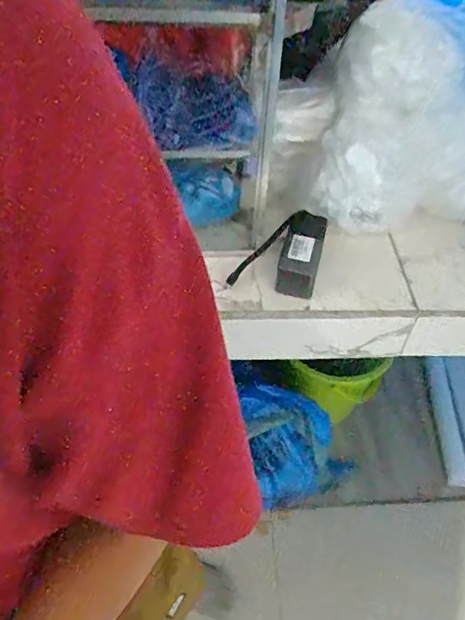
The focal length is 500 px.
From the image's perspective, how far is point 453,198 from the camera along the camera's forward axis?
2.364ft

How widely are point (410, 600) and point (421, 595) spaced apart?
0.031 m

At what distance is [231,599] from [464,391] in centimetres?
86.1

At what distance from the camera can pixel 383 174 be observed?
2.267ft

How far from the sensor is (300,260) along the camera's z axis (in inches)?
26.93

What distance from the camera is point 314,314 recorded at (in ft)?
2.276

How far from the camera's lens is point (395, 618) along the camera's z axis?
1.188 metres

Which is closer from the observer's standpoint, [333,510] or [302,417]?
[302,417]

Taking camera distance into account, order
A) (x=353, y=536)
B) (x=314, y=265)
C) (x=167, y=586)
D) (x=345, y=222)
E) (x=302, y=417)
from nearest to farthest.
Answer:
(x=167, y=586) → (x=314, y=265) → (x=345, y=222) → (x=302, y=417) → (x=353, y=536)

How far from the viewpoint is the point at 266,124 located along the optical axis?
625 millimetres

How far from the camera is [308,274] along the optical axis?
0.686m

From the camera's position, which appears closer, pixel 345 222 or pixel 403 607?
pixel 345 222

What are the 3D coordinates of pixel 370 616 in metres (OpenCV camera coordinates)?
(0.342, 0.757, 1.202)

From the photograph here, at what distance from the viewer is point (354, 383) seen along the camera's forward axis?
3.971ft

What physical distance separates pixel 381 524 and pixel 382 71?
1.094m

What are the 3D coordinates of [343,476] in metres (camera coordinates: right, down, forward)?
(0.308, 0.464, 1.373)

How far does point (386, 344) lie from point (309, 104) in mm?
370

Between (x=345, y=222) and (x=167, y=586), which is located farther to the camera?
(x=345, y=222)

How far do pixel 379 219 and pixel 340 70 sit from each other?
0.215 m

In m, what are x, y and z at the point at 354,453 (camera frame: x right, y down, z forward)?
(0.347, 0.407, 1.403)

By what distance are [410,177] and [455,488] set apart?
1008 millimetres

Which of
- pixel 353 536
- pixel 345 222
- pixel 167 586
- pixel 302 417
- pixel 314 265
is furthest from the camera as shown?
pixel 353 536

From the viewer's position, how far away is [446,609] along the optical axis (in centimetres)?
117.2
